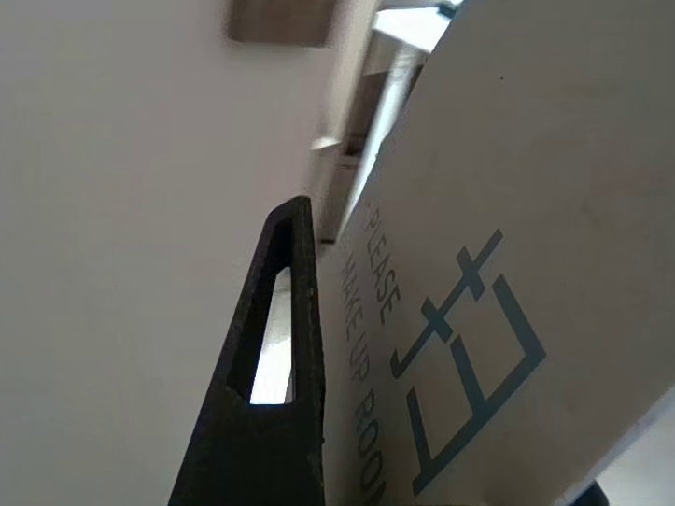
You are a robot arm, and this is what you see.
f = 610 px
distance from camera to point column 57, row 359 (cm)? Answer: 46.3cm
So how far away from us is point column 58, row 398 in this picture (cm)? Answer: 48.8cm
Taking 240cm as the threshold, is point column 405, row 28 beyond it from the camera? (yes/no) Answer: no
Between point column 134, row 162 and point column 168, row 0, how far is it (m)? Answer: 0.109m
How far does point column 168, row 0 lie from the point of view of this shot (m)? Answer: 0.353m
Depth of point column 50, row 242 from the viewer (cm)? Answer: 40.1cm
